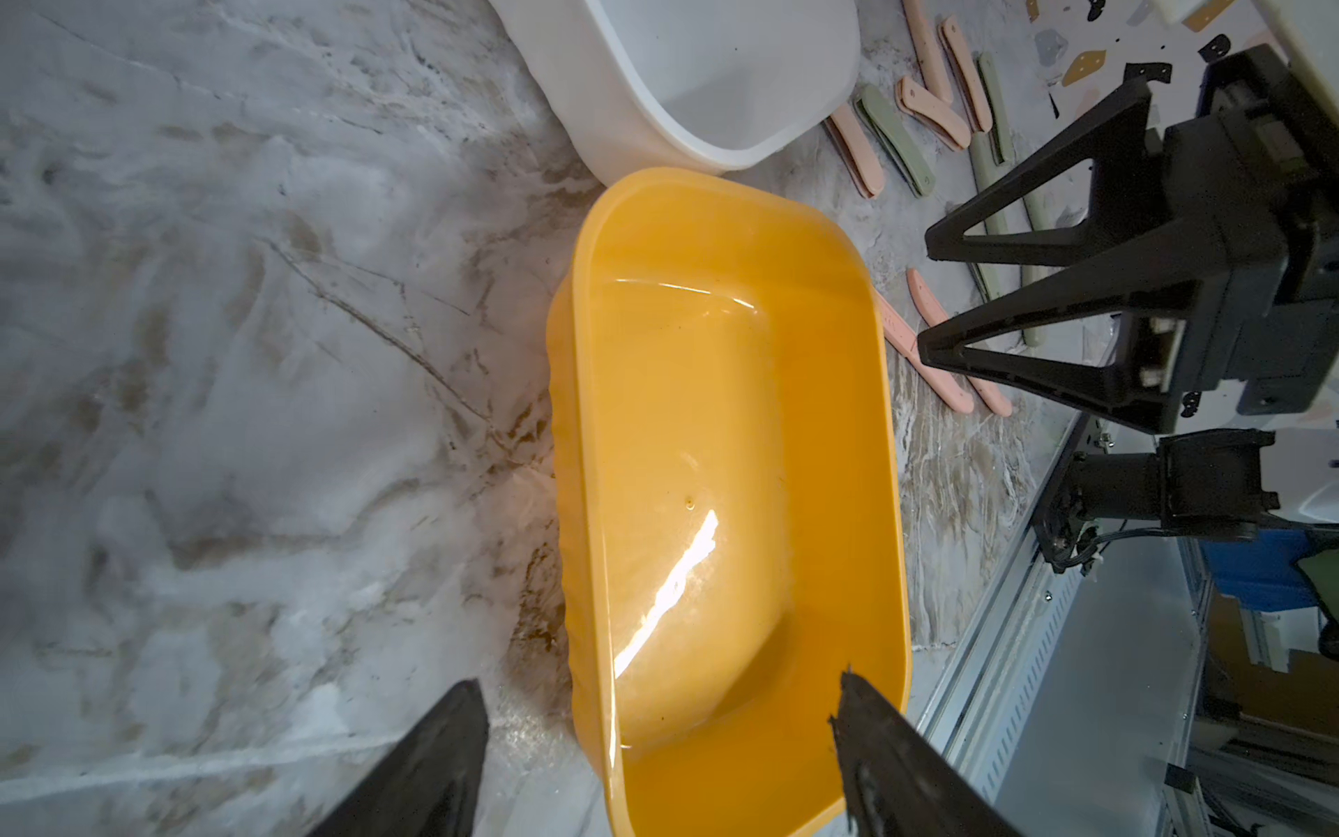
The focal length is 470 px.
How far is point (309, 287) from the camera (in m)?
0.162
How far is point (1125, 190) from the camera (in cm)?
17.8
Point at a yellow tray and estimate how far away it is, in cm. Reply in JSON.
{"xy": [727, 466], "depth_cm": 24.8}
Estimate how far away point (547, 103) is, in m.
0.213
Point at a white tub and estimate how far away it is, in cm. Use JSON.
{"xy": [676, 82], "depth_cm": 25.2}
